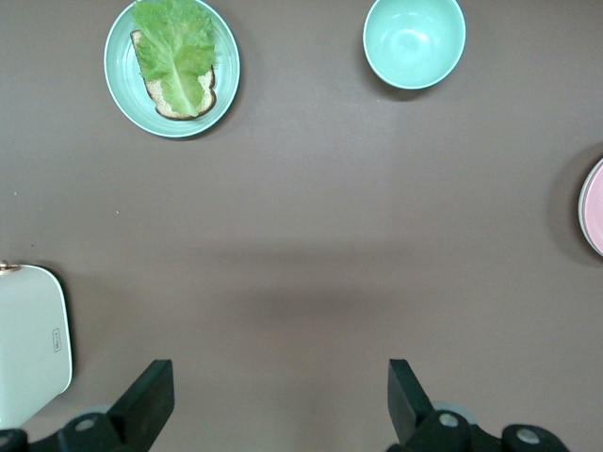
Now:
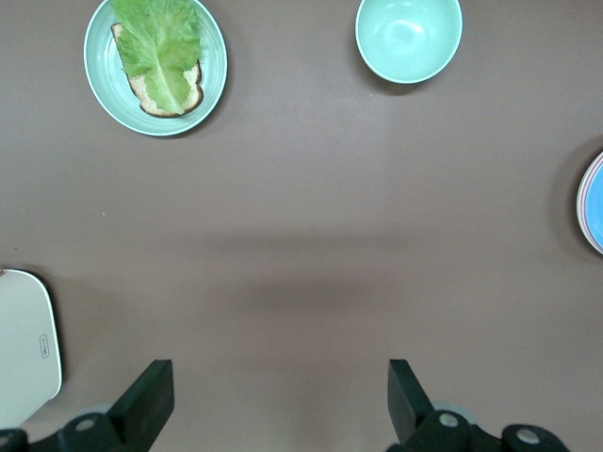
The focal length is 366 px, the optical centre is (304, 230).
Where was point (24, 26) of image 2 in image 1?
[49, 34]
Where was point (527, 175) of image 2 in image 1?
[529, 179]
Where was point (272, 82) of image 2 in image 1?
[283, 87]
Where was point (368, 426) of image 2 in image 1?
[372, 426]
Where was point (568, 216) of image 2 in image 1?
[570, 221]
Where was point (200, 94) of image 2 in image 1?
[213, 98]
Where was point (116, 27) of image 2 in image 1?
[135, 34]
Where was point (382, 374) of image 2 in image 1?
[384, 377]
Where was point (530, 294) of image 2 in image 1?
[533, 296]
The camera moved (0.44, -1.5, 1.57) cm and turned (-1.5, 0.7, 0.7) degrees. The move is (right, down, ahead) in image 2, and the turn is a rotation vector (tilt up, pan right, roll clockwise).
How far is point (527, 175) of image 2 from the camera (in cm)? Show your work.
Same point in image 1: (529, 179)
Lens distortion: small
With the camera's turn undone = (529, 179) rotated by (1.5, -0.7, -0.7) degrees = (523, 167)
Parallax in y = 167 - 175 = -8 px, too small to triangulate
Estimated depth ≈ 54.3 cm
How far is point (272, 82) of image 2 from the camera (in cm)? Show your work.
Same point in image 1: (283, 87)
Lens distortion: small
With the camera's turn undone = (283, 87) rotated by (1.5, -0.7, -0.7) degrees = (276, 76)
Parallax in y = 76 - 82 = -6 px, too small to triangulate
Estimated depth ≈ 53.0 cm
